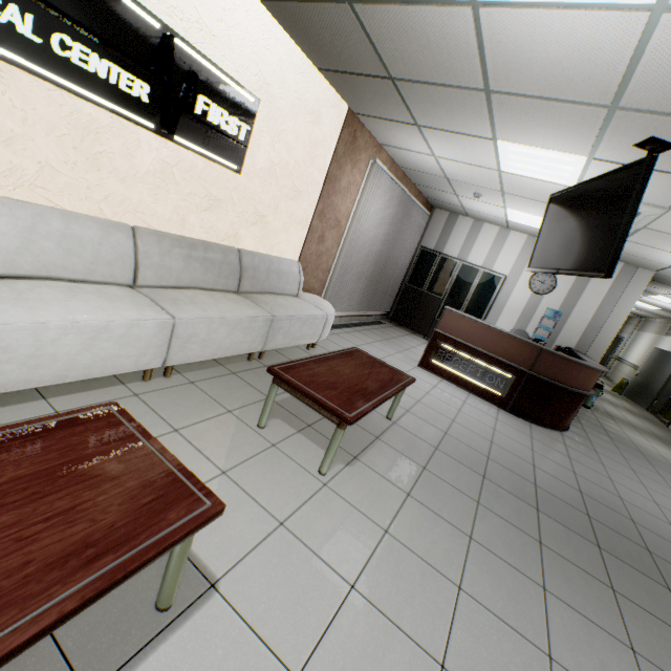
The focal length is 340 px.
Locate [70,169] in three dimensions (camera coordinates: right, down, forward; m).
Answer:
(-1.94, -1.22, 2.46)

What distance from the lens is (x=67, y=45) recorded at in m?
2.13

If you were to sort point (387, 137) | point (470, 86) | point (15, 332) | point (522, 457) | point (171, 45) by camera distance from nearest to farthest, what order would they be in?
point (15, 332), point (171, 45), point (470, 86), point (522, 457), point (387, 137)

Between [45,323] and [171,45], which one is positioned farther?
[171,45]

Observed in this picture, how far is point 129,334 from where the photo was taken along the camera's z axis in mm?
2398

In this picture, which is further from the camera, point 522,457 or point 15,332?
point 522,457

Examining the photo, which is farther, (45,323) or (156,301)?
(156,301)

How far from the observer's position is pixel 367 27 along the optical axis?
9.22 ft

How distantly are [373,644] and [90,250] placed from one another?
307 cm

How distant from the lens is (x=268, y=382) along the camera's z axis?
139 inches

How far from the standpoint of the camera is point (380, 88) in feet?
12.3

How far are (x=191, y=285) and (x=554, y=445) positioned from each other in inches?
209

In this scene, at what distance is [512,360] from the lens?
5.43 meters

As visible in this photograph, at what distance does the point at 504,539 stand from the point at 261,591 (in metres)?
1.92

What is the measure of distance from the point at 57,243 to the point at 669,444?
453 inches

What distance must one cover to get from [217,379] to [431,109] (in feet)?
12.3

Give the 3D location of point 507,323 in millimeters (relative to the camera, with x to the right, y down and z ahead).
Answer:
(4337, -303, 8438)

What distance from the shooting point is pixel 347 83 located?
392 cm

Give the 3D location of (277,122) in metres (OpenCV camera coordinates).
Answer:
(-0.65, -2.39, 3.76)

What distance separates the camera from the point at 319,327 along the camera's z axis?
15.5ft

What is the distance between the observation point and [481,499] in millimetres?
2918

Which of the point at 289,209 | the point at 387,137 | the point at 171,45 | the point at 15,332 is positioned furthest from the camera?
the point at 387,137

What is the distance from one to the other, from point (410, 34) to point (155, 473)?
3509 millimetres
